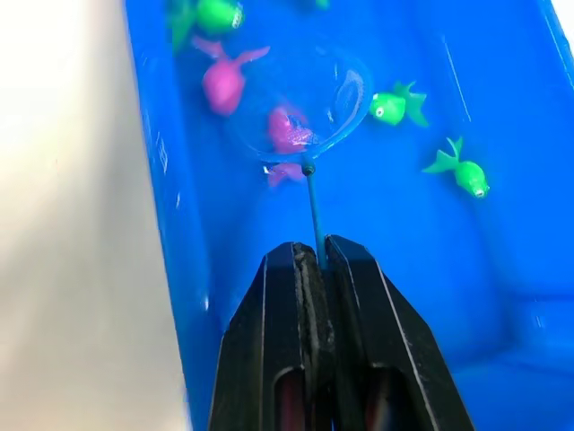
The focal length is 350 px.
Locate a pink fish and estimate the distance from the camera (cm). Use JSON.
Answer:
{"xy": [290, 127], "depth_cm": 16.6}

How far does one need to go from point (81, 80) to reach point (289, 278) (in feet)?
0.523

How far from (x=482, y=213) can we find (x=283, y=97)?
12.0 centimetres

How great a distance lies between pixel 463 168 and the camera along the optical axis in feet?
0.603

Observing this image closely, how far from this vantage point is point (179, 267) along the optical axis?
3.60 inches

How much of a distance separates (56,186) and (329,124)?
12.9 centimetres

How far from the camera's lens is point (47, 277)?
0.477 ft

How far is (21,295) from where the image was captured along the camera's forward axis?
14.1 cm

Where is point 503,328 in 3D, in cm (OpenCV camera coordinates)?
(11.0, 5.8, 17.6)

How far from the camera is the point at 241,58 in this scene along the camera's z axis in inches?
6.77

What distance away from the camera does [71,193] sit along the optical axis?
6.12 inches

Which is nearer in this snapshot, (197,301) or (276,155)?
(197,301)

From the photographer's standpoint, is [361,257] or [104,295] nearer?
[361,257]

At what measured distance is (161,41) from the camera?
11.9 centimetres

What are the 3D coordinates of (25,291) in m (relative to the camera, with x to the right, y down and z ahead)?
(-0.107, 0.032, 0.142)

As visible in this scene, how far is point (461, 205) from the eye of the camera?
0.612 ft

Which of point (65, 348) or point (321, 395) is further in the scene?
point (65, 348)

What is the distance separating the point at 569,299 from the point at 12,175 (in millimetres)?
253

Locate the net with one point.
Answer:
(309, 101)
